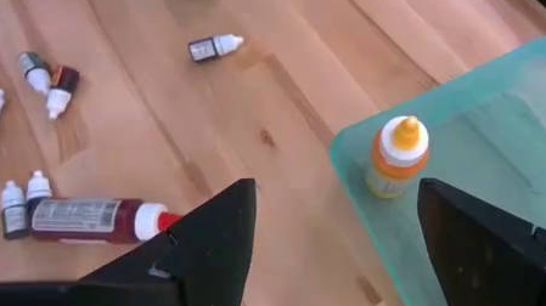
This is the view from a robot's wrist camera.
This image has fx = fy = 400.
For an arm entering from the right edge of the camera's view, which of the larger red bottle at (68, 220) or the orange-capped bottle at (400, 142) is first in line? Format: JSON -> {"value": "the orange-capped bottle"}
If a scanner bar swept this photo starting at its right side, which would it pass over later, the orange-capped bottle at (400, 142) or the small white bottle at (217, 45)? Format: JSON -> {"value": "the small white bottle"}
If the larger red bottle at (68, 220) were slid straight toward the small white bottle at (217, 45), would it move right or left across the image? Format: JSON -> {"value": "right"}
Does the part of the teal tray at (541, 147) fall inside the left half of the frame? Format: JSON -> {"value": "no"}
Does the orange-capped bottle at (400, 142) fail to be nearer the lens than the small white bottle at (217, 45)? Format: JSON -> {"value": "no"}
